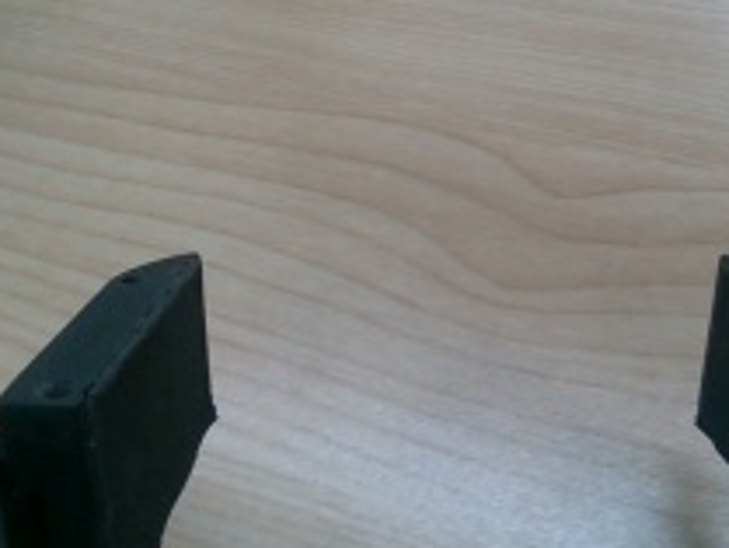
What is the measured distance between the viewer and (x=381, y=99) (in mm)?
186

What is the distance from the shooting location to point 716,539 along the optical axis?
0.11 m

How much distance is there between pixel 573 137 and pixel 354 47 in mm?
67

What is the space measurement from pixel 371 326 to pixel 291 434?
2.6 cm

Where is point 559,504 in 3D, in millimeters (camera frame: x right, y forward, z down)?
(32, 122, 37)

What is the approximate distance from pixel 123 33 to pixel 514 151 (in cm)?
12.8

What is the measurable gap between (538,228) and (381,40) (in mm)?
77

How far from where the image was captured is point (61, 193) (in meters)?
0.19

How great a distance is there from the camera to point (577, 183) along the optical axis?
0.521ft

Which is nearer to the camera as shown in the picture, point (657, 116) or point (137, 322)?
point (137, 322)

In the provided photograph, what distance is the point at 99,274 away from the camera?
0.17 meters

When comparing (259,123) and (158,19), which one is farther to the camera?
(158,19)

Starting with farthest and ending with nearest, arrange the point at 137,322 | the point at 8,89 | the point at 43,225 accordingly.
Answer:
the point at 8,89
the point at 43,225
the point at 137,322

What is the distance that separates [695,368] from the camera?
13.0 centimetres

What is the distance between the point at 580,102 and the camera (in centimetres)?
17.2

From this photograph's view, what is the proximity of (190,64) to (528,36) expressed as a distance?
92mm

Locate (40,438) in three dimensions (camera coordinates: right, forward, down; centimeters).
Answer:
(-2.8, 6.7, 1.4)

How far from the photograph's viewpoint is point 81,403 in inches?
2.62

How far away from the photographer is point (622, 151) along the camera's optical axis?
16.2cm

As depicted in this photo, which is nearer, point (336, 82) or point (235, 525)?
point (235, 525)

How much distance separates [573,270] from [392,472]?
0.05m

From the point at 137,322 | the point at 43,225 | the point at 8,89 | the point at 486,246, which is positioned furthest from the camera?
the point at 8,89

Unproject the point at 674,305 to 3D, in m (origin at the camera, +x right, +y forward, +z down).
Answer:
(0.057, 0.138, 0.006)
